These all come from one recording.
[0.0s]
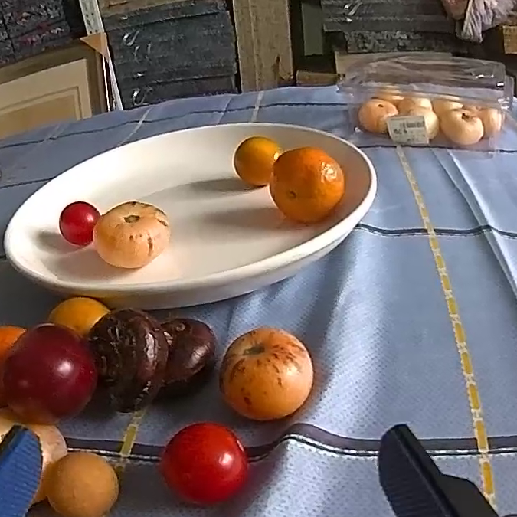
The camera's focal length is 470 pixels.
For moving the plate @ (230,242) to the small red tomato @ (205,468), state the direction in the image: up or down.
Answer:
down
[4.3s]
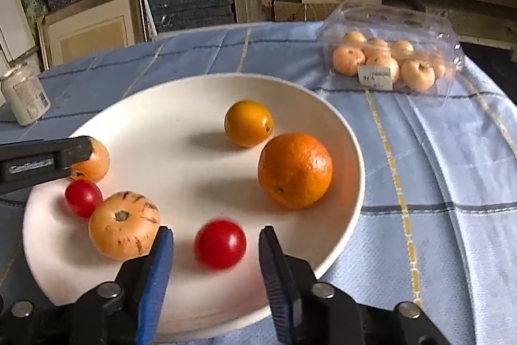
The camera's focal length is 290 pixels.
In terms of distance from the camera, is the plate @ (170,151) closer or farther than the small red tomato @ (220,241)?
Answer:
farther
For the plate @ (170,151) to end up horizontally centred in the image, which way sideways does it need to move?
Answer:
right
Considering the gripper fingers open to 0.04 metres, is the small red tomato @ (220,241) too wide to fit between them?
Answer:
no
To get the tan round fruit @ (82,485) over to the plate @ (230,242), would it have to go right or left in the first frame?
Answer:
right
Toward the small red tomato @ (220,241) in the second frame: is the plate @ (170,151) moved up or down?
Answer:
down
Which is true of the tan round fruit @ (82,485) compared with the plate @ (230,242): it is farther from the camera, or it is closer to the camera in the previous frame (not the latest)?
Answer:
closer
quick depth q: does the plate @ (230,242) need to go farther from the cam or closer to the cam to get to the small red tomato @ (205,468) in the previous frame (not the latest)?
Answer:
closer
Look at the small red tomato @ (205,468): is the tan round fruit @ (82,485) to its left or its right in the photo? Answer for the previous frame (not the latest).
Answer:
left
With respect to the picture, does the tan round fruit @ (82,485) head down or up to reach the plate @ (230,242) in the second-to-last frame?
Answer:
up
